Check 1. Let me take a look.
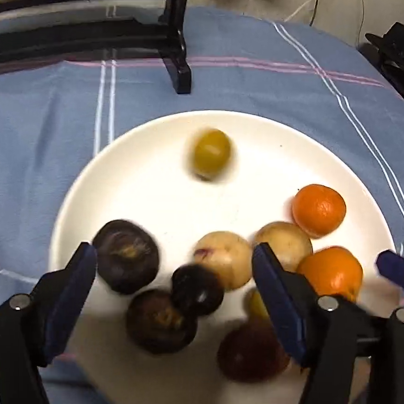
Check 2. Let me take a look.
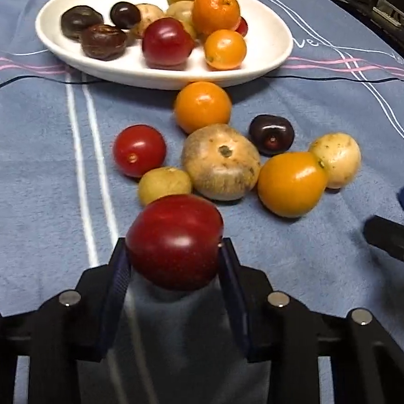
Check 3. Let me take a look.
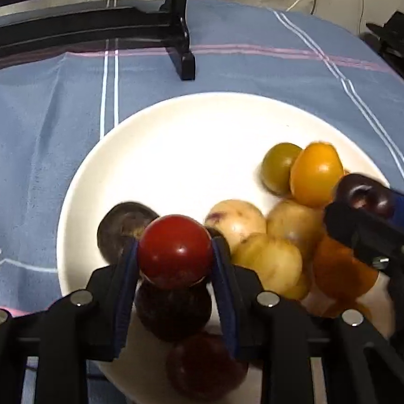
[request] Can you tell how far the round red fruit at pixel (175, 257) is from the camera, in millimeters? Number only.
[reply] 102
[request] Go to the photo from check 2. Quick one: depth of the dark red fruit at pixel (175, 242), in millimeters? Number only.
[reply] 98
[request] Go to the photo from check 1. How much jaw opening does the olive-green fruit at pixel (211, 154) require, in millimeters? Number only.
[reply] 31
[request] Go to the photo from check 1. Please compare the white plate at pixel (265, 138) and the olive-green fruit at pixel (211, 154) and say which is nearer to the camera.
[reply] olive-green fruit
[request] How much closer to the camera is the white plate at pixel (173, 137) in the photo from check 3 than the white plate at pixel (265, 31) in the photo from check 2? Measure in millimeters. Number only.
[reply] 51
